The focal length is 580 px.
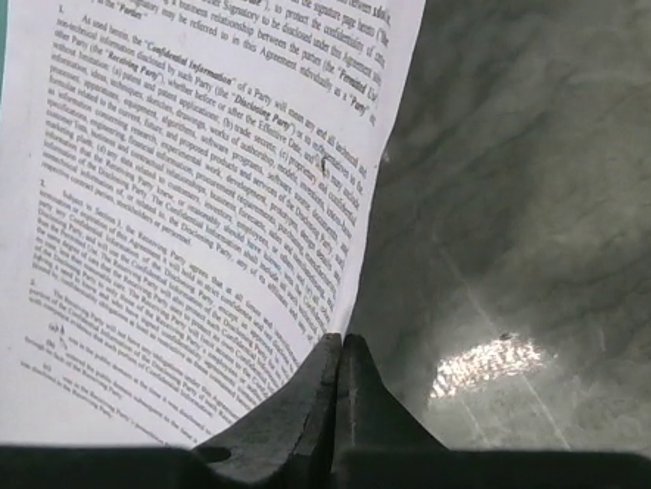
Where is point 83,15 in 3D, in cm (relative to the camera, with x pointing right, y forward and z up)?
(-8.9, 22.3, 8.4)

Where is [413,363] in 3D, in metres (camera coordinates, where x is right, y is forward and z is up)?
(0.028, 0.182, -0.038)

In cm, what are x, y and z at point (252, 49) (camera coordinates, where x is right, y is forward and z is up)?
(-2.4, 19.7, 6.4)

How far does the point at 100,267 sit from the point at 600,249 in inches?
7.76

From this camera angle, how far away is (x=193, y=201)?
0.729ft

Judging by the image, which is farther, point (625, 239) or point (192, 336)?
point (192, 336)

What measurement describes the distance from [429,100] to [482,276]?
0.168ft

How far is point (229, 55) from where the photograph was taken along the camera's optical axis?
202mm

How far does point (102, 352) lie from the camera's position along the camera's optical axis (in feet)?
0.855

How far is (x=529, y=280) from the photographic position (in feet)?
0.514

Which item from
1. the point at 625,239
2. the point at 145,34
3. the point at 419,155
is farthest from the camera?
the point at 145,34

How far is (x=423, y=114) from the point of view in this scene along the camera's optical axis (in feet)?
0.533

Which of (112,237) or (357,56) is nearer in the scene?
(357,56)

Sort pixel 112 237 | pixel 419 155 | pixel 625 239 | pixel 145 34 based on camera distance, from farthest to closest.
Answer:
1. pixel 112 237
2. pixel 145 34
3. pixel 419 155
4. pixel 625 239

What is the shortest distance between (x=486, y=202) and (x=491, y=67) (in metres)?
0.035

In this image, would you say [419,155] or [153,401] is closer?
[419,155]

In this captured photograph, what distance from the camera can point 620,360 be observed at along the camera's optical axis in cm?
14.8

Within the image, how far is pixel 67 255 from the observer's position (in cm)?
25.9

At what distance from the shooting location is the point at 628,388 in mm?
148

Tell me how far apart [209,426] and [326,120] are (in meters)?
0.132

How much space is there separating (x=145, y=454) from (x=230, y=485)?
0.034 feet

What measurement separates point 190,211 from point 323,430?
0.500 feet

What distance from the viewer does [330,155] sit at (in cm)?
19.6
